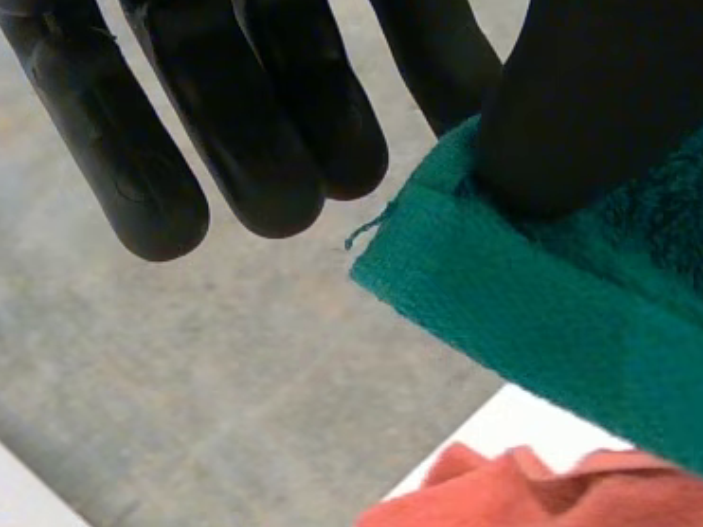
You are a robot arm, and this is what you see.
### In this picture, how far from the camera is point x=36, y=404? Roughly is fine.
About 583 millimetres

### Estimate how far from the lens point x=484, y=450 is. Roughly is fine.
About 541 millimetres

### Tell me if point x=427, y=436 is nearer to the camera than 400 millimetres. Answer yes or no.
No

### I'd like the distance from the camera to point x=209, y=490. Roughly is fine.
About 600 millimetres

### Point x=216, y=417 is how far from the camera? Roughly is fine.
About 592 millimetres

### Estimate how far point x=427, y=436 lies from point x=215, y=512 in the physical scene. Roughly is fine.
About 181 millimetres

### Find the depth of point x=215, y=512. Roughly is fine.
About 603 millimetres

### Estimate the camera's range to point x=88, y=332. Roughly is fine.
About 578 millimetres

